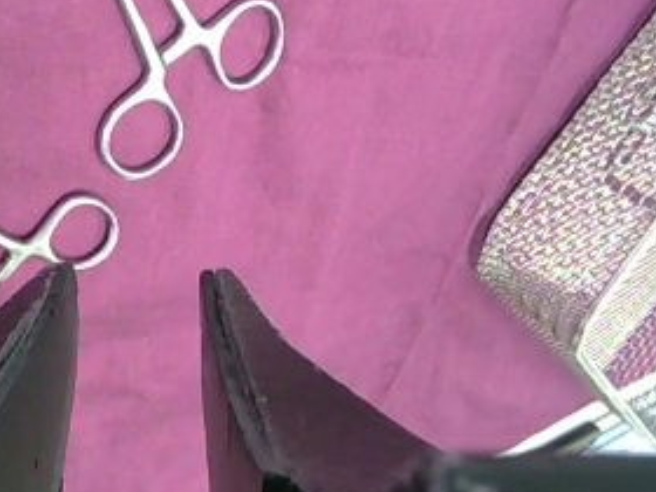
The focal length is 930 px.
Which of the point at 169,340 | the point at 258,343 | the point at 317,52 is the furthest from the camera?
the point at 169,340

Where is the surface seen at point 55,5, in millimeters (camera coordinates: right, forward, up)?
(-67, 218, 60)

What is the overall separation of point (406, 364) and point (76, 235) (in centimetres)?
25.5

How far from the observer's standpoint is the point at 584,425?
809 millimetres

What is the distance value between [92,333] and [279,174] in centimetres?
8.5

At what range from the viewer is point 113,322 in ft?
0.997

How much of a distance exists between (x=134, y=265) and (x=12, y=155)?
2.76 inches

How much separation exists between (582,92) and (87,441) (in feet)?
0.916

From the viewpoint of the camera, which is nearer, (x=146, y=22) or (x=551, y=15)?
(x=146, y=22)

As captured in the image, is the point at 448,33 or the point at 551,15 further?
the point at 551,15

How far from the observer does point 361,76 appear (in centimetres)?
32.6

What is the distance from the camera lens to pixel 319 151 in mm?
332

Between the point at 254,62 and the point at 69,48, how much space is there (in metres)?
0.069

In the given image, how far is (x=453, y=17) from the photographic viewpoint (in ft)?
1.129

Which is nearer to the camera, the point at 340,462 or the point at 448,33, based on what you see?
the point at 340,462

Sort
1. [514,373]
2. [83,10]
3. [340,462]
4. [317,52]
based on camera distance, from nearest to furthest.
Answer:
1. [340,462]
2. [83,10]
3. [317,52]
4. [514,373]

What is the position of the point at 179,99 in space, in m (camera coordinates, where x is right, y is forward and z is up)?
(-0.044, 0.268, 0.043)

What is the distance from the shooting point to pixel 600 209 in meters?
0.429

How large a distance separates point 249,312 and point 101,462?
0.819 feet

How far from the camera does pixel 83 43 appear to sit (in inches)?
9.12

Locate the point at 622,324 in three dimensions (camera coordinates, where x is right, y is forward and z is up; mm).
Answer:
(206, 705, -54)

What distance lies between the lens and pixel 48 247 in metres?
0.260

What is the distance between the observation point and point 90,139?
0.252 meters
